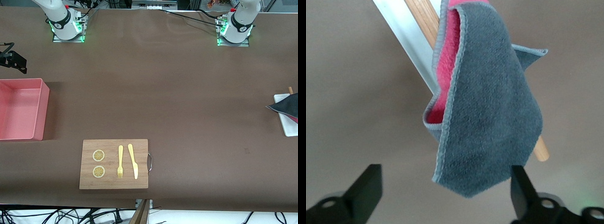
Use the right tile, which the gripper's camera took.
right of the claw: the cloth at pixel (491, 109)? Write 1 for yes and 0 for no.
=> 1
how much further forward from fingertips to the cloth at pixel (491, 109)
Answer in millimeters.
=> 15
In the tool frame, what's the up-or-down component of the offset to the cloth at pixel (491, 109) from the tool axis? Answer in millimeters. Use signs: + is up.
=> 40
